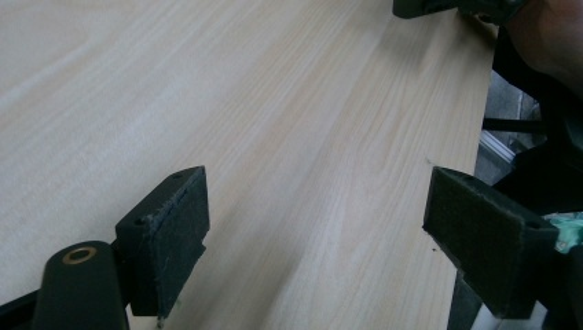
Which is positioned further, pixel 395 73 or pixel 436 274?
pixel 395 73

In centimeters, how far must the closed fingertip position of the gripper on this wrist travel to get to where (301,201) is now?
4.1

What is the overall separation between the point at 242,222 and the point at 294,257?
0.098ft

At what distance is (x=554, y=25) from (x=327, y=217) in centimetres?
23.2

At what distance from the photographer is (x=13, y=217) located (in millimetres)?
107

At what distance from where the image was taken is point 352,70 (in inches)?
8.05

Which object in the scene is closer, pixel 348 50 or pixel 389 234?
pixel 389 234

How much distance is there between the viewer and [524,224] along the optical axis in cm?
6.4

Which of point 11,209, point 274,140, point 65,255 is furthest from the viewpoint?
point 274,140

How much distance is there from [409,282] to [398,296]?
0.011 m

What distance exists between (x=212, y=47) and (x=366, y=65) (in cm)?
10.7

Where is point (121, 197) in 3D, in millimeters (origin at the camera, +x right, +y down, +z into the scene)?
(-70, 13, 122)

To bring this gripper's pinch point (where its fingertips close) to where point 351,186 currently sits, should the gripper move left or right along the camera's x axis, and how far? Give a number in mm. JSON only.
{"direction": "right", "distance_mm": 24}

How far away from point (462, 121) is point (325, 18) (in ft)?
0.428

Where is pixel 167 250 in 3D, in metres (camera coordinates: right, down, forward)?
(-0.029, 0.020, 0.069)

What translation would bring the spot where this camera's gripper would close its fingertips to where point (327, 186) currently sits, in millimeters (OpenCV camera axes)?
(10, 4, 48)

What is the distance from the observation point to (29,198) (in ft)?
0.362

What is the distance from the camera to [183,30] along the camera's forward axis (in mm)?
165

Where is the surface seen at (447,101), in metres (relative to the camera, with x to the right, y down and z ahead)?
(0.121, -0.050, 0.231)

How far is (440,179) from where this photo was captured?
0.296 ft

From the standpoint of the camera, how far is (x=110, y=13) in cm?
15.2

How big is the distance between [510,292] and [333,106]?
13.7cm

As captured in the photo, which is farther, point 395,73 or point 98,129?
point 395,73

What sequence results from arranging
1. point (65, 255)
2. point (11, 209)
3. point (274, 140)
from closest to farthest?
point (65, 255)
point (11, 209)
point (274, 140)

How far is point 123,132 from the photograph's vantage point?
0.132 m

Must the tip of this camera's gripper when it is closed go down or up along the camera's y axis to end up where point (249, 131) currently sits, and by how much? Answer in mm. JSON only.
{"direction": "up", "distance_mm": 25}

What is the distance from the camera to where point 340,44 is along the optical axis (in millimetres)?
210
